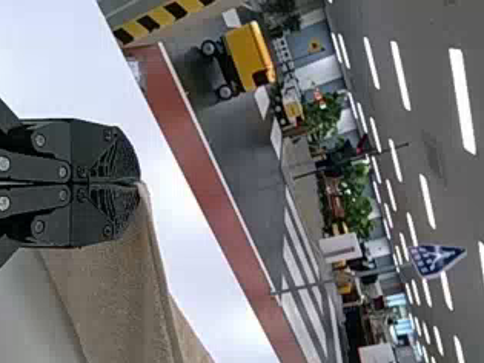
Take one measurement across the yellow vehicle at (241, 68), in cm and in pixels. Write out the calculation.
True span ≈ 69.8 cm
Endpoints: (228, 32), (249, 90)
Span in the image = √((249 − 228)² + (90 − 32)²) = 62 px
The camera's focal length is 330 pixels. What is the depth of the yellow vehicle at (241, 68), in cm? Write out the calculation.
Depth = focal length × true span / span in the image = 330 × 69.8 / 62 = 371.5 cm
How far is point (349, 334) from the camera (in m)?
8.616
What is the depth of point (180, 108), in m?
2.903
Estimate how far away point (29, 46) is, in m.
0.389
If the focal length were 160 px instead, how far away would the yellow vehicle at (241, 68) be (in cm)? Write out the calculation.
Depth = focal length × true span / span in the image = 160 × 69.8 / 62 = 180.1 cm
